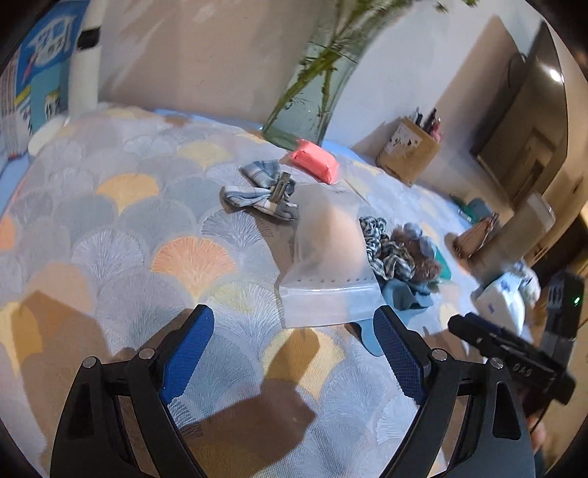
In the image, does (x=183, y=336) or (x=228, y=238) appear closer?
(x=183, y=336)

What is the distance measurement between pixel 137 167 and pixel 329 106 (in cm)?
26.6

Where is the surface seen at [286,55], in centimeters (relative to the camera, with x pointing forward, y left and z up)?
(24.8, 0.8, 28.3)

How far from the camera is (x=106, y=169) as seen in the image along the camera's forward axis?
5.66 inches

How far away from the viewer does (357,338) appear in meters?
0.15

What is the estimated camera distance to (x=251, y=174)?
0.21 meters

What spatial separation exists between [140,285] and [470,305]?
1.214 ft

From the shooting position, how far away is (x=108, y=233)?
0.12 meters

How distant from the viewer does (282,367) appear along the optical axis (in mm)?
116

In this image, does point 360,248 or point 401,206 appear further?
point 401,206

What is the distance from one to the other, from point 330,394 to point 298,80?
33.4 centimetres

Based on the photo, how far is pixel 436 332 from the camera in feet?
0.59

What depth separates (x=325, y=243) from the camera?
150 millimetres

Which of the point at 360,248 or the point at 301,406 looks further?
the point at 360,248

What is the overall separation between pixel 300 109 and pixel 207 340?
0.30 metres

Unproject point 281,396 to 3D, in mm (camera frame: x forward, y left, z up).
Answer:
(104, 6, -84)

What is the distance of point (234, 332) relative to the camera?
11.8 cm

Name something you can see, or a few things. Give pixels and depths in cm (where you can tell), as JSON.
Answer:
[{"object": "clear zip bag", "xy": [327, 257]}, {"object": "plush toy", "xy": [411, 248], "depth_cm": 18.5}, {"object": "pink packet", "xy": [312, 163], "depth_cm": 24.8}, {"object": "checked hair bow", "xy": [261, 191], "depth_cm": 18.8}, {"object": "scallop-patterned cloth", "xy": [121, 228], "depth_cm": 12.5}]
